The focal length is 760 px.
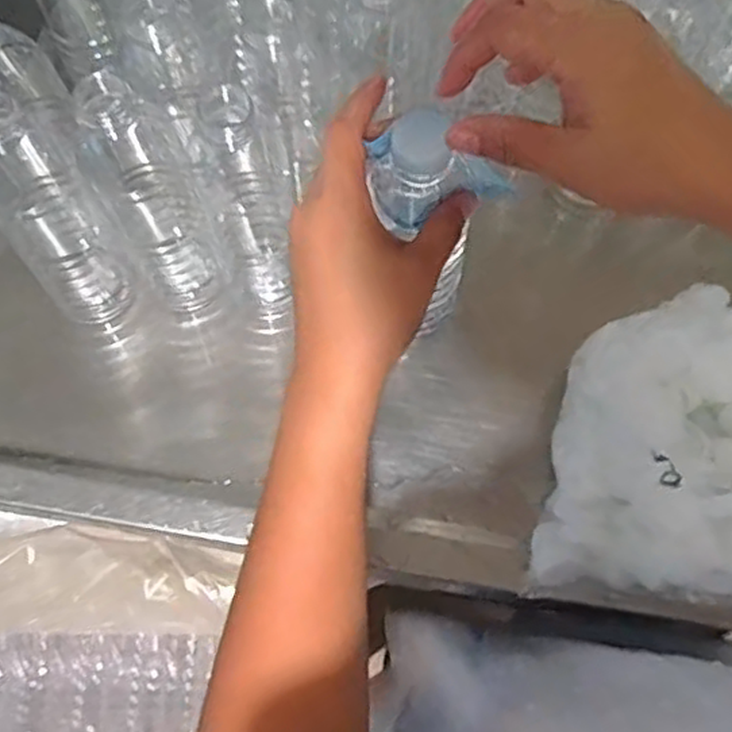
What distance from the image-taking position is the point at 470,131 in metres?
0.316

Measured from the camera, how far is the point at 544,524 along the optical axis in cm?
46.6

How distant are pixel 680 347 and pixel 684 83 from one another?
211 millimetres

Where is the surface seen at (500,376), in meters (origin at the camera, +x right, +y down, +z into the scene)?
(0.096, 0.007, 0.542)

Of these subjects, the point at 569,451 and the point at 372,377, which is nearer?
the point at 372,377

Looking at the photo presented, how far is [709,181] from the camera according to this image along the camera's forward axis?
0.949ft

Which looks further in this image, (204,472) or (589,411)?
(204,472)

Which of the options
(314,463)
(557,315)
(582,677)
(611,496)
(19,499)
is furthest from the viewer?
(557,315)

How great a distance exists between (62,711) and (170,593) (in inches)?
11.06

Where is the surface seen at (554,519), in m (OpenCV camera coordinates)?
(0.115, 0.094, 0.468)

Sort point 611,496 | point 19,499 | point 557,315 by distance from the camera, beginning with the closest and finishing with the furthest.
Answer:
point 611,496
point 19,499
point 557,315

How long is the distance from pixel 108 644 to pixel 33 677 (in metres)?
0.085

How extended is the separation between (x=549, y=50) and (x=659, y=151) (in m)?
0.058

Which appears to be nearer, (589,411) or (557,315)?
(589,411)

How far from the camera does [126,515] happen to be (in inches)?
19.50

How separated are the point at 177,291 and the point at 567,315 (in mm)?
287

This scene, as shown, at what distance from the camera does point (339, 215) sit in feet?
1.141

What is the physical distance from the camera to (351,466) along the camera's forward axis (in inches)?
13.61

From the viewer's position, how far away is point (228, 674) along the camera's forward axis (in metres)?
0.340

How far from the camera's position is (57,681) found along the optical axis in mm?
869

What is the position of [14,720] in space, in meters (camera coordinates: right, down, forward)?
(-0.381, 0.383, 0.826)

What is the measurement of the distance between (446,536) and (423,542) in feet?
0.050

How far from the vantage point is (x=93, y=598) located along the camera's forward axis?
2.328ft
